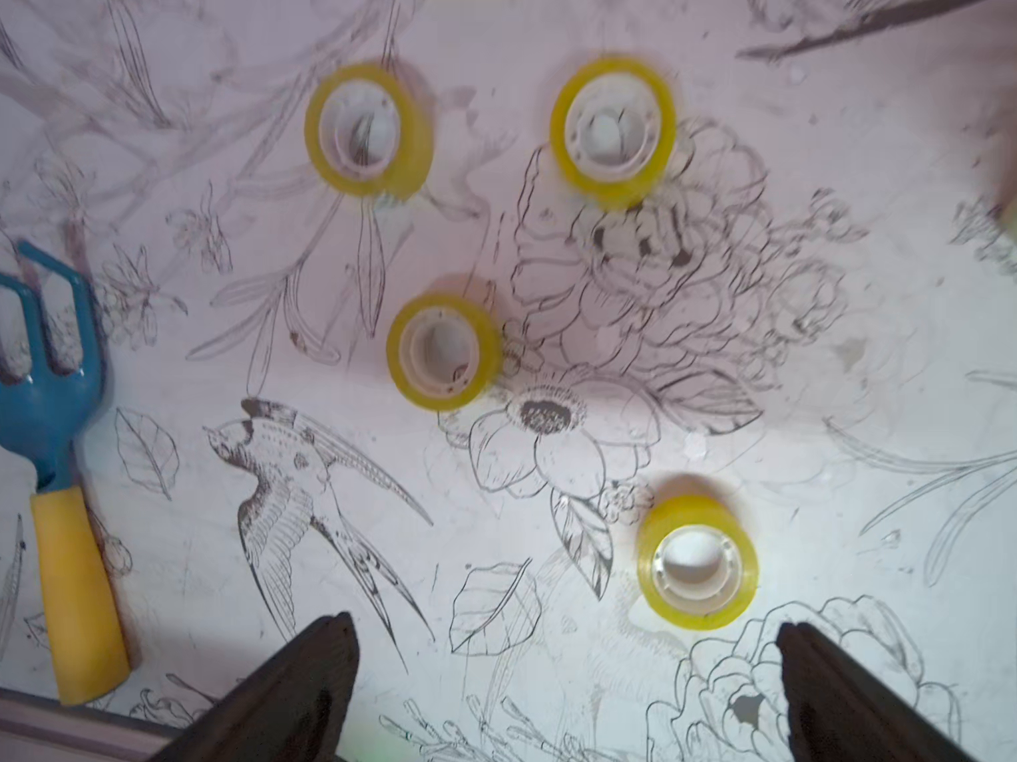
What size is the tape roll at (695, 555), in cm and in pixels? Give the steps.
Physical size: about 4.7 cm
Edge pixels: (637, 562), (757, 562)
Size in pixels = 757 - 637 = 120 px
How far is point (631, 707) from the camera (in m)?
0.208
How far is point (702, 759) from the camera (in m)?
0.206
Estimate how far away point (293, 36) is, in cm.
19.8
